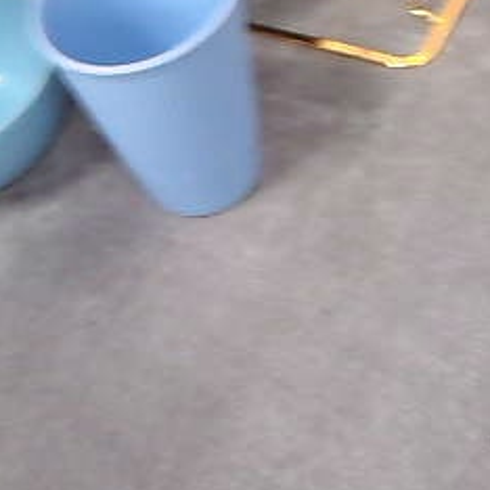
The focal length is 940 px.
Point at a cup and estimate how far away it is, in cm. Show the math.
Location: (139, 13)
Edges: (65, 81), (252, 59)
Apparent span = √((252 − 65)² + (81 − 59)²) = 188 px
Physical span ≈ 7.3 cm
Distance from the camera = focal length × physical span ÷ apparent span = 940 × 7.3 ÷ 188 = 36.5 cm
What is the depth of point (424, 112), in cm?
43.9
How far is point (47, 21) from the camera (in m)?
0.362
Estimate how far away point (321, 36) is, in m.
0.479
